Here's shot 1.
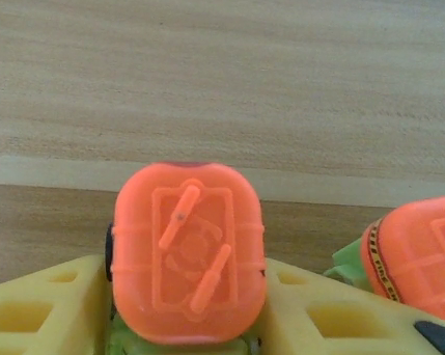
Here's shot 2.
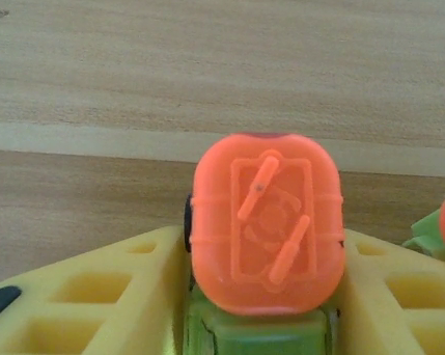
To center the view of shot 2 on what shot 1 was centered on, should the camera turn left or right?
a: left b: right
b: right
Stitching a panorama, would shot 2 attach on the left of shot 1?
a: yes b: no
a: yes
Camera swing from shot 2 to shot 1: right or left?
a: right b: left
a: right
